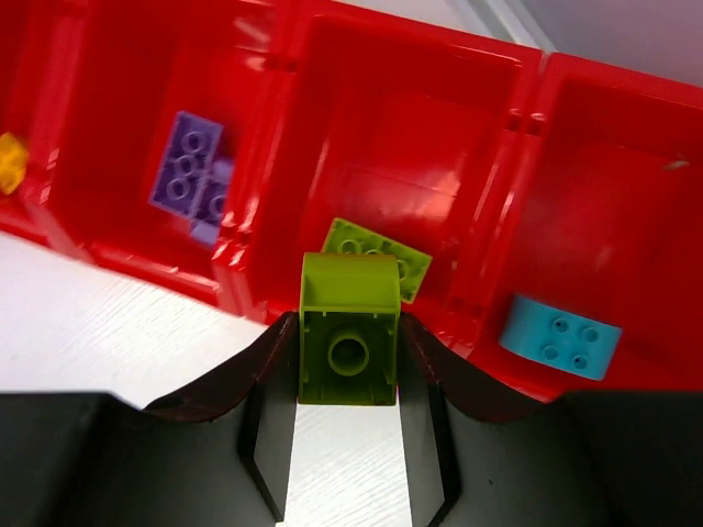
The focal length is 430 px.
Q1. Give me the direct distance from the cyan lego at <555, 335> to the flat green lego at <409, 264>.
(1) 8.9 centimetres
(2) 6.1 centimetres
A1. (1)

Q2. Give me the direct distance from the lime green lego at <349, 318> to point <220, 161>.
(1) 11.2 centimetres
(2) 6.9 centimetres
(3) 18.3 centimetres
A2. (3)

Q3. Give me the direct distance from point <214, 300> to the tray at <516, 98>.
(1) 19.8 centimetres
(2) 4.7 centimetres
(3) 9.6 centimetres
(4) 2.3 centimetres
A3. (1)

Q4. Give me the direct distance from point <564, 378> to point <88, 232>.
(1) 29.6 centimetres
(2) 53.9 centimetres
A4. (1)

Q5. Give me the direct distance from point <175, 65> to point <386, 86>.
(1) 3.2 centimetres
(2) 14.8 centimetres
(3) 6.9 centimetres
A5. (2)

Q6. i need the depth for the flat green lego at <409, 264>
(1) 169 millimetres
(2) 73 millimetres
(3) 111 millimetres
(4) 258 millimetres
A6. (4)

